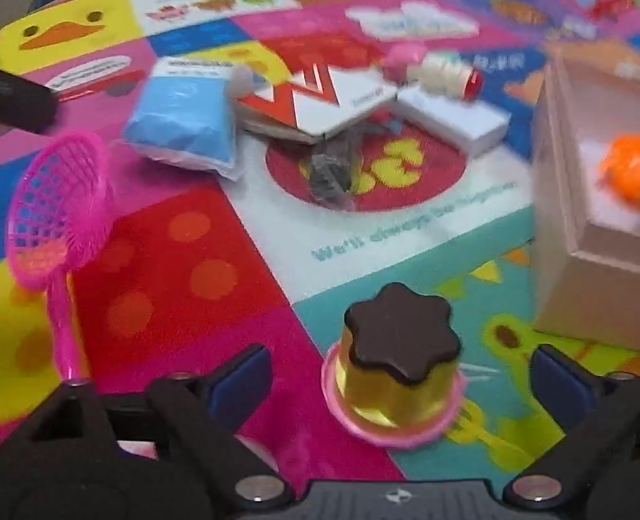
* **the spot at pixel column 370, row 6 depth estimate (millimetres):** 512
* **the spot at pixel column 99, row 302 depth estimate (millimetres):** 207
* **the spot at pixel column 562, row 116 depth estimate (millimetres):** 225
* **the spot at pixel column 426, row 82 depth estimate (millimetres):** 317
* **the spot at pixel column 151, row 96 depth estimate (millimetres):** 259
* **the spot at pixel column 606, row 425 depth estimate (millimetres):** 66
